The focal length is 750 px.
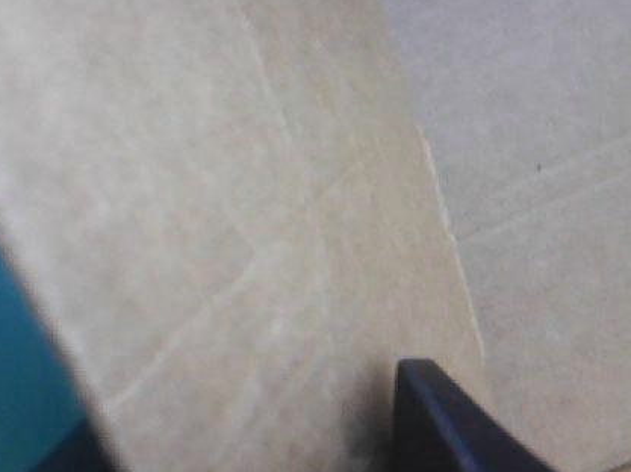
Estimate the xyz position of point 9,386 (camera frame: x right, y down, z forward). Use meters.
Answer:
(-0.097, 0.048, 0.235)

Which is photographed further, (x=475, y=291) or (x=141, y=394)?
(x=475, y=291)

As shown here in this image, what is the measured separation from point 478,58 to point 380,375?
0.095 m

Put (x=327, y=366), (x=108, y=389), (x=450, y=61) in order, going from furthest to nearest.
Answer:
1. (x=450, y=61)
2. (x=327, y=366)
3. (x=108, y=389)

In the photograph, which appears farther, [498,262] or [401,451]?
[498,262]

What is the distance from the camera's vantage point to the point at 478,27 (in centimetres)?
18.6

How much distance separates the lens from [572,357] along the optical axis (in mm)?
194

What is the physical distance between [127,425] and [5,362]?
0.184 metres

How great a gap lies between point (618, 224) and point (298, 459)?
5.00 inches

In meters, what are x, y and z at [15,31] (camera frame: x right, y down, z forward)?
(-0.026, -0.018, 0.064)

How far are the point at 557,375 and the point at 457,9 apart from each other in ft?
0.311

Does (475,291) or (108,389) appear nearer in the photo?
(108,389)

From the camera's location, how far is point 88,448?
0.090 metres

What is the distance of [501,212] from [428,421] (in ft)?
0.332

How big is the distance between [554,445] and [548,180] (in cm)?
6.8

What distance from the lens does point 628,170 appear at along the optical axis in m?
0.191

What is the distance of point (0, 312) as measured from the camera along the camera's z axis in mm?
236

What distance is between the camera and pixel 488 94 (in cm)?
18.7

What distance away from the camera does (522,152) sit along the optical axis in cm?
18.8

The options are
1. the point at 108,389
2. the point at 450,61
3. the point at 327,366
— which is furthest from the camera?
the point at 450,61

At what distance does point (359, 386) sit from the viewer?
0.116m

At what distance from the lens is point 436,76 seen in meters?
0.184

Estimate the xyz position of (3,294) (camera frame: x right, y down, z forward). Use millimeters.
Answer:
(-100, 19, 236)
